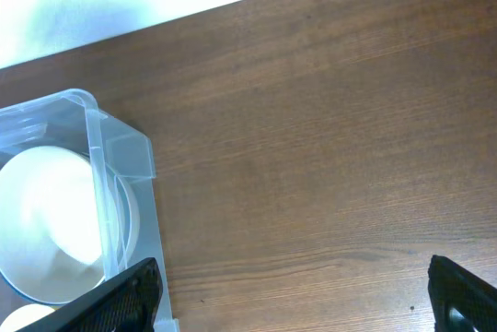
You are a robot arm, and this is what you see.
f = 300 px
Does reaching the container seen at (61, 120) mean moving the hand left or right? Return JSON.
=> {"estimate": "left"}
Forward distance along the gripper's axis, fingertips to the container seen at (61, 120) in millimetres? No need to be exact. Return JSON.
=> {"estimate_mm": 289}
